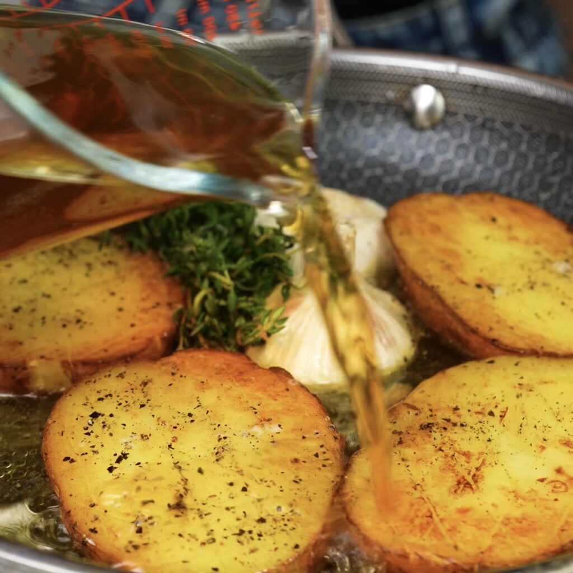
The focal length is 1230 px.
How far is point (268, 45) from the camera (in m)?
0.362
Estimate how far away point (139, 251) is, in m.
0.376
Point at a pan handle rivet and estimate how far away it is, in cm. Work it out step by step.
Position in the image: (425, 106)
Edge pixels: (423, 84), (427, 128)
Size in pixels = sqrt((427 - 423)^2 + (128 - 84)^2) = 44 px
Real size ≈ 1.6 cm
Distance = focal length * real size / size in pixels = 1230 * 1.6 / 44 = 44.7 cm
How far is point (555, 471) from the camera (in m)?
0.304
